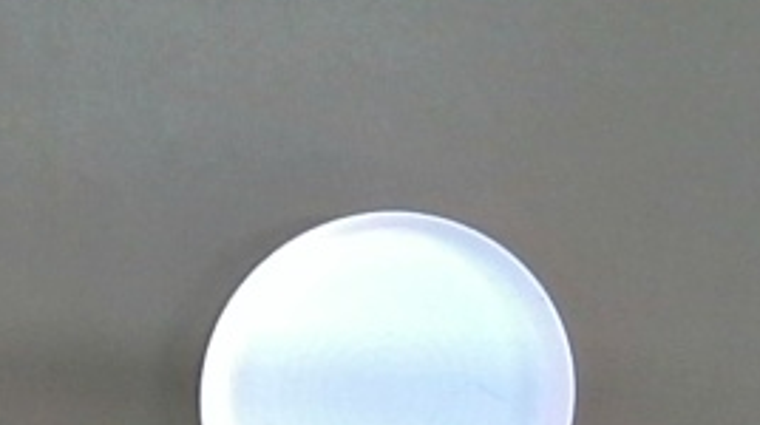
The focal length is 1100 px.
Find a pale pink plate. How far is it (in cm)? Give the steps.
Position in the image: (384, 398)
Edge pixels: (199, 395), (574, 395)
Size in pixels = 574 - 199 = 375 px
Real size ≈ 18.6 cm
Distance from the camera = focal length × real size / size in pixels = 1100 × 18.6 / 375 = 54.6 cm
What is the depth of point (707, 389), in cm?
56.3
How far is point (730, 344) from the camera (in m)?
0.560
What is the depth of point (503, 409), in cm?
56.1
